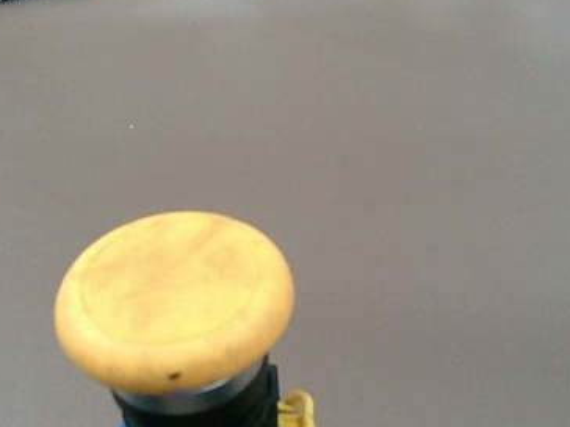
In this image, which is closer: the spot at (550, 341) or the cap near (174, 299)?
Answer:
cap near (174, 299)
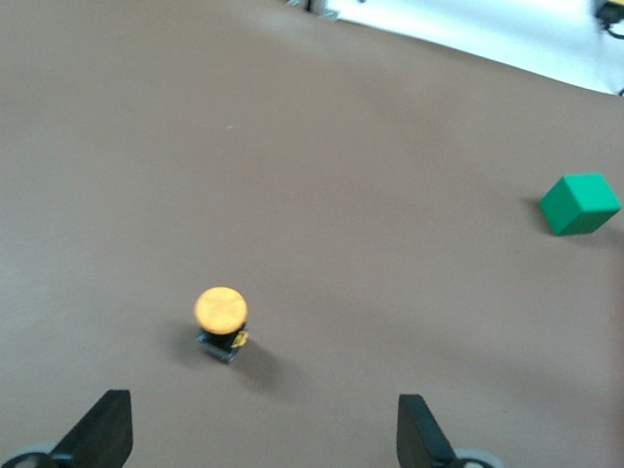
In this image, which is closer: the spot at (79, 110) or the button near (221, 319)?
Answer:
button near (221, 319)
